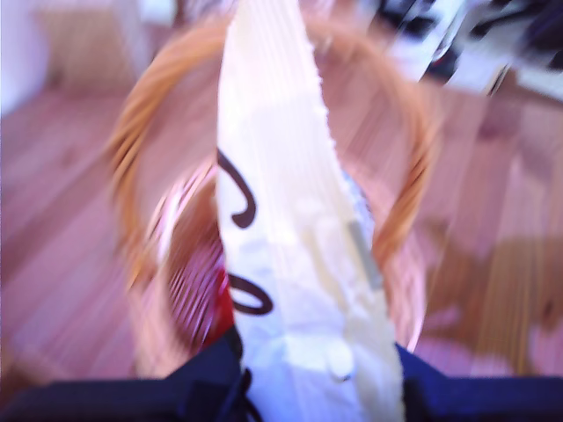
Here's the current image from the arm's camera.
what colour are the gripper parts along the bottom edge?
Dark navy or black.

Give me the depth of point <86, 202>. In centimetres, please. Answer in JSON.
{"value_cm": 46.3}

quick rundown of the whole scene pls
A pale bag with dark curved print is held up close to the camera, over a wicker basket with an arched handle. The basket sits on a wooden plank floor, and there's something red behind the bag. The image is quite blurred, with a few unclear objects at the top edge.

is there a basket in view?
Yes, there's a wicker basket with a tall arched handle.

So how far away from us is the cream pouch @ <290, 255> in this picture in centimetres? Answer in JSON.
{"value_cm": 7.3}

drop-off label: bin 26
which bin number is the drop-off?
The drop-off is bin 26.

